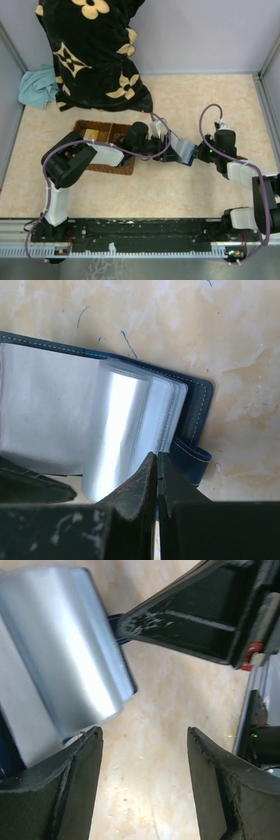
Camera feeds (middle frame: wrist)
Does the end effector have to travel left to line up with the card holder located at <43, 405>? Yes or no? yes
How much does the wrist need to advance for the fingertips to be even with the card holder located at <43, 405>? 4.2 centimetres
